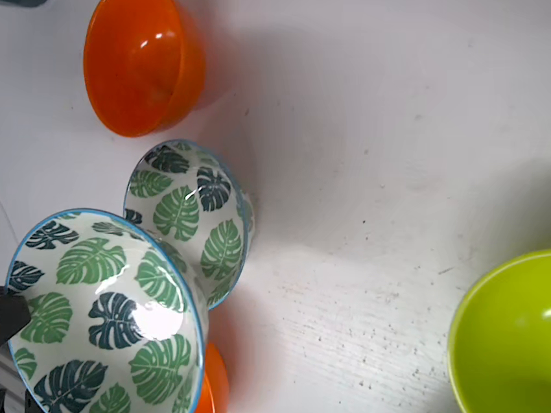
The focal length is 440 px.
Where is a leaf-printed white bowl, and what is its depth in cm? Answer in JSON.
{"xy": [188, 202], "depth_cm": 28.2}
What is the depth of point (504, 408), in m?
0.227
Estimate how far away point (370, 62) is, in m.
0.293
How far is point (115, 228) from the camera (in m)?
0.215
